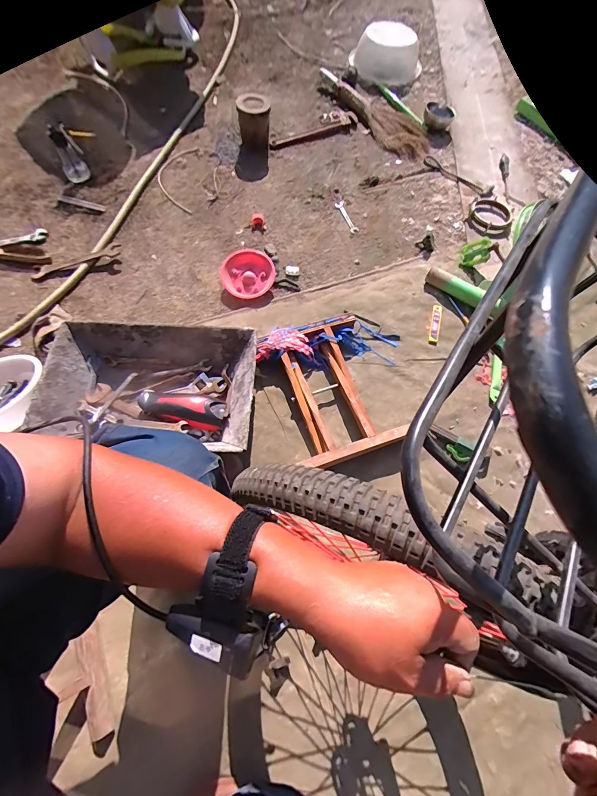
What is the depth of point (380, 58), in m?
1.281
